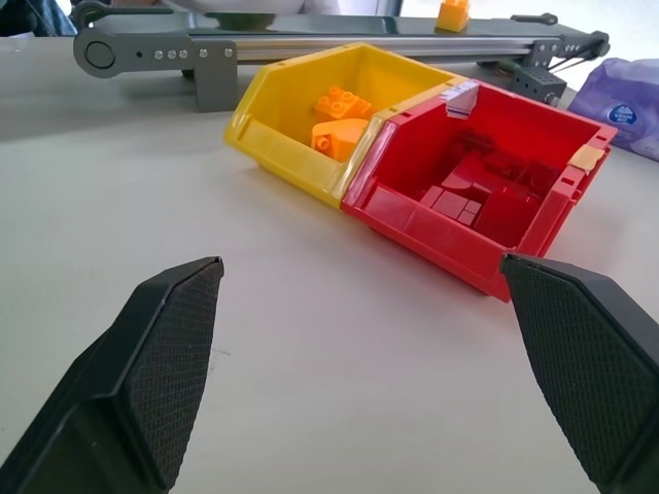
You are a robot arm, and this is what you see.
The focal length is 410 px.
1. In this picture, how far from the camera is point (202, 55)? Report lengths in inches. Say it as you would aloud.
fifteen inches
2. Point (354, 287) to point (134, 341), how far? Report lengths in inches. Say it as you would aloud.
eight inches
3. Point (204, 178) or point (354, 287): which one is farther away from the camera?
point (204, 178)
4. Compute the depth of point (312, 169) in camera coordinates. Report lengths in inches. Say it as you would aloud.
eleven inches
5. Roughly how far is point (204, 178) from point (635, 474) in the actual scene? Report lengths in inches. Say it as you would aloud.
twelve inches
